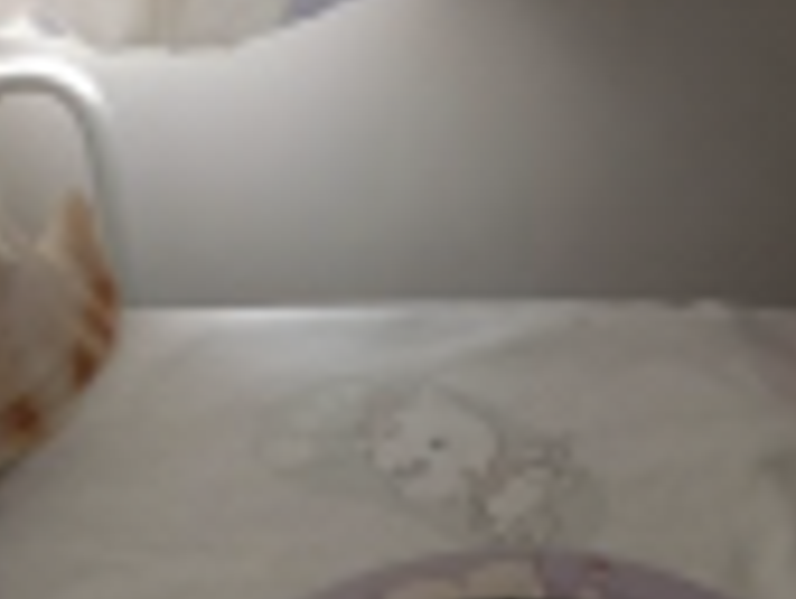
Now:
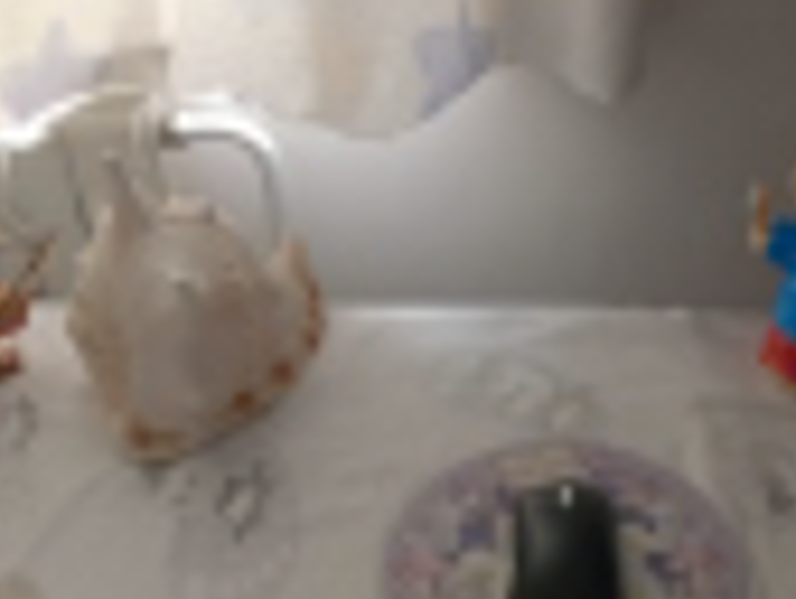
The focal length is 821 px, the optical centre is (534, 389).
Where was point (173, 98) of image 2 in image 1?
out of view
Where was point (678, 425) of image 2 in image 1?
[741, 505]
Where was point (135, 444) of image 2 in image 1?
out of view
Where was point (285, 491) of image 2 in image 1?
out of view
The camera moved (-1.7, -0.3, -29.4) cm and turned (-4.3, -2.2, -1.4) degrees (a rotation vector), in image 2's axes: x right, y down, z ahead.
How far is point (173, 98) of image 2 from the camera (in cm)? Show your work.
In image 1: out of view, so can't triangulate
Depth by eye ≈ 74.5 cm
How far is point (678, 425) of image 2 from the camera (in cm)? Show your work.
In image 1: (741, 505)
Lens distortion: small
With the camera's turn undone = (741, 505) rotated by (4.3, 2.2, 1.4) degrees = (771, 449)
Shift in x = 771 - 678 = 93 px
Pixels from centre = 771 - 534 = 237 px
Depth = (focal length · move right - pixels from centre · move ahead) / shift = (821 · (-1.7) - 237 · (-29.4)) / 93 = (-1395.7 - (-6967.8)) / 93 = 5572.1 / 93 = 59.9 cm
